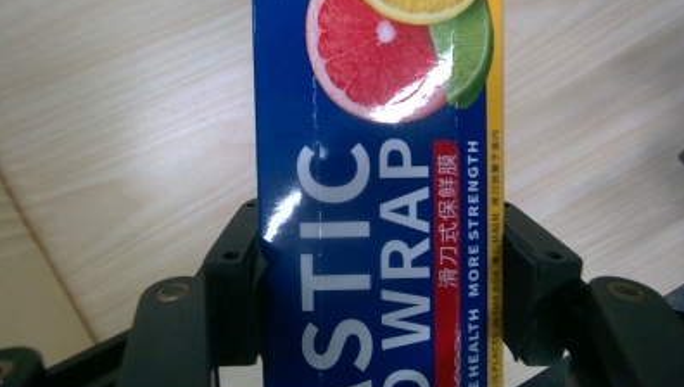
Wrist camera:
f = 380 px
Question: How far from the camera would you say the plastic wrap box @ (377, 251) is, in centimeters? No need to be exact. Return JSON.
Answer: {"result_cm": 8}

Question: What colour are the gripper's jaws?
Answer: Black

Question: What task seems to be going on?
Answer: Gripping a box of plastic wrap

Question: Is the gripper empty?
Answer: No, it is holding a box.

